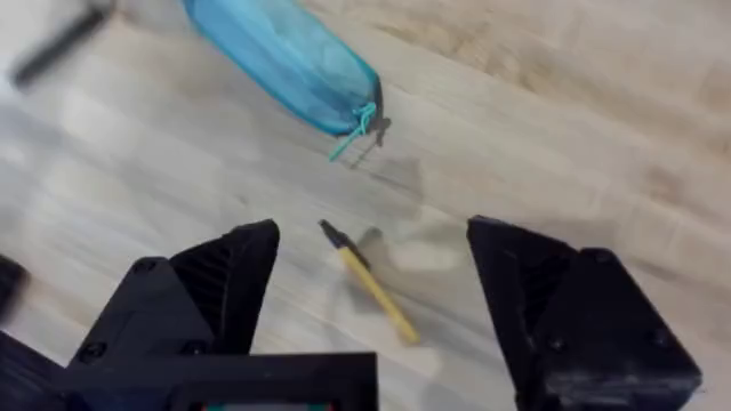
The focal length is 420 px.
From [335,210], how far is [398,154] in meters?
0.082

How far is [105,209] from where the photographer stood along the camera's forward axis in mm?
435

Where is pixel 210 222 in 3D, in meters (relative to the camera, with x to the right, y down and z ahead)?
(-0.162, 0.023, 0.422)

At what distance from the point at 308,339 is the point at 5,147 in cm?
39.3

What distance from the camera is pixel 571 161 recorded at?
0.384 meters

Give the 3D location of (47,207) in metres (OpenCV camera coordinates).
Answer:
(-0.344, 0.008, 0.444)

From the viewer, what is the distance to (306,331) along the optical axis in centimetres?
40.4

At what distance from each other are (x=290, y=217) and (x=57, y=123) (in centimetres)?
27.9

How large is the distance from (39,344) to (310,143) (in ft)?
1.155

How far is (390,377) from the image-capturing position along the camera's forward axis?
39.3cm

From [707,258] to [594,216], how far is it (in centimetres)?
10.1

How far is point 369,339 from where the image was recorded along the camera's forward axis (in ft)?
1.304

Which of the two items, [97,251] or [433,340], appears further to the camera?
[97,251]

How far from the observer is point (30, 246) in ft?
1.452

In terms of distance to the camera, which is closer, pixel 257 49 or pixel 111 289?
pixel 257 49

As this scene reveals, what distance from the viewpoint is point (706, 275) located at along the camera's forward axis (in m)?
0.367

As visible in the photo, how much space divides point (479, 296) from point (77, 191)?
426mm

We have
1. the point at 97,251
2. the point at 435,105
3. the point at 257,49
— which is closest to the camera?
the point at 257,49

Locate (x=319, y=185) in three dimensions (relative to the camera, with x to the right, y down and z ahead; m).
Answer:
(-0.051, -0.014, 0.411)

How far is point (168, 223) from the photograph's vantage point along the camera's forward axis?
42.7 cm

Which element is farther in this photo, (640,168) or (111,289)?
(111,289)

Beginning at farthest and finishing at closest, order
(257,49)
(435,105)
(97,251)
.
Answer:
1. (97,251)
2. (435,105)
3. (257,49)

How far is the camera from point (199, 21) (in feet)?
1.310
